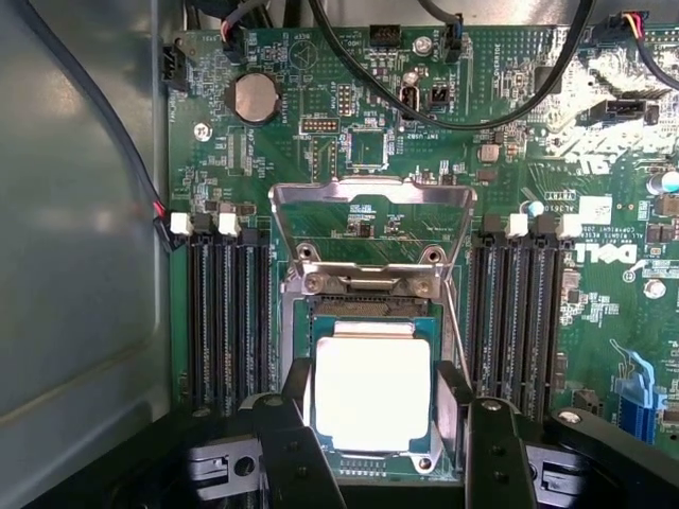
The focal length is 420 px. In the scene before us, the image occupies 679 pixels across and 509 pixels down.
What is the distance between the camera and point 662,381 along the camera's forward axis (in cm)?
18.1

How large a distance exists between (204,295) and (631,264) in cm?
18.8

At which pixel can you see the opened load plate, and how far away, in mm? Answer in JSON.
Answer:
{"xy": [371, 207], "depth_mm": 184}

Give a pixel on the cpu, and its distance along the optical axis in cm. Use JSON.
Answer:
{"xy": [371, 387], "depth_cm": 14.1}

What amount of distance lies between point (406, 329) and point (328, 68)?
0.116 metres

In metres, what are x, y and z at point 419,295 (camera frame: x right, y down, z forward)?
(0.034, 0.015, 0.179)

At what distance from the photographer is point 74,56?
0.131m

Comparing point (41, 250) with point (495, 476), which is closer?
point (495, 476)

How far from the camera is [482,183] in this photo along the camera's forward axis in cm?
17.9

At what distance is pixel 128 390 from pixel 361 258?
4.37 inches

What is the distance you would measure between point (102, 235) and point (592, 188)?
0.195m

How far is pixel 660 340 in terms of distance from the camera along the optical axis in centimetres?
17.9

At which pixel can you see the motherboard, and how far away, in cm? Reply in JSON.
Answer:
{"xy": [319, 139], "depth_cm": 18.3}

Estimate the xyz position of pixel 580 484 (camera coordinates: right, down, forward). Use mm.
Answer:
(54, 50, 92)

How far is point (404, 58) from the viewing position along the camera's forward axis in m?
0.177

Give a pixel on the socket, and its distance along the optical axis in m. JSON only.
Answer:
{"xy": [366, 310], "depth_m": 0.168}

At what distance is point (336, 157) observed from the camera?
7.21 inches

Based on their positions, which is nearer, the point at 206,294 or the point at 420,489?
the point at 420,489

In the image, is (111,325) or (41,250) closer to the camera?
(41,250)

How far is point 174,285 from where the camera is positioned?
0.192 m

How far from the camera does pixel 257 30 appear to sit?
181 mm
